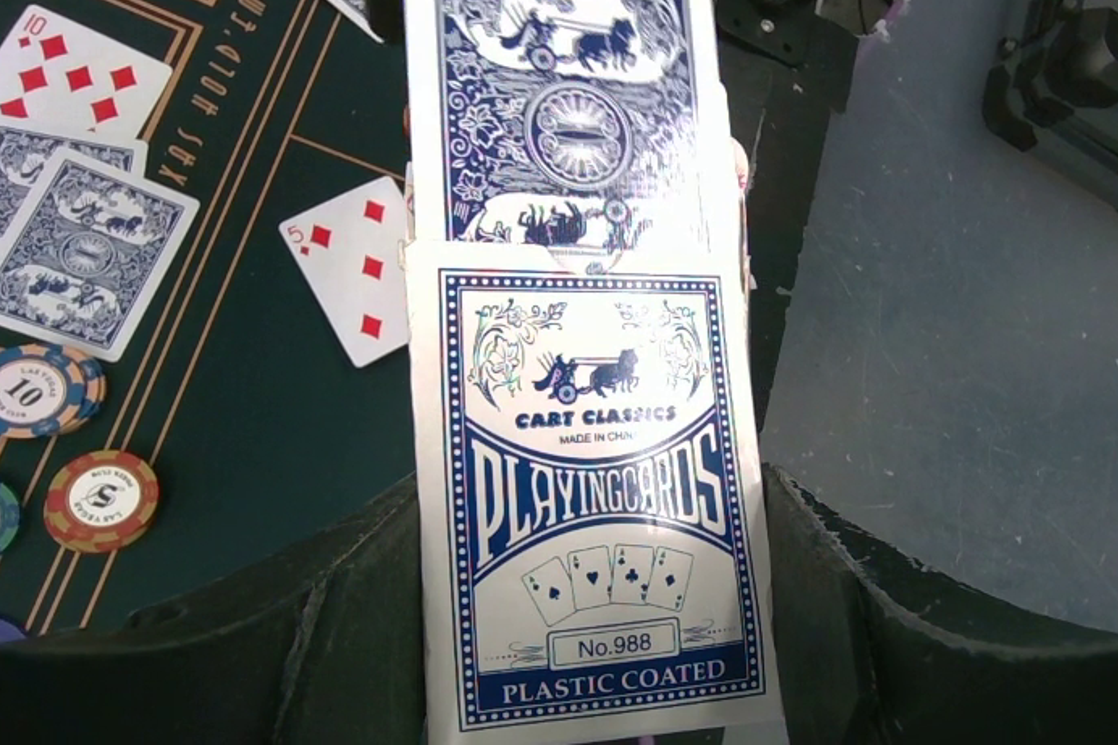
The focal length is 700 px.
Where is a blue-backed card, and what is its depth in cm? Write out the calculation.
Location: (571, 122)
Edge pixels: (413, 113), (724, 107)
Apparent size = √((724 - 413)² + (113 - 107)²) = 311 px
Real size ≈ 6.2 cm
Depth = focal length × real size / apparent size = 700 × 6.2 / 311 = 14.0 cm
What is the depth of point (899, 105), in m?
0.515
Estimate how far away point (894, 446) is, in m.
0.473
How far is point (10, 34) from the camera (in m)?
0.325
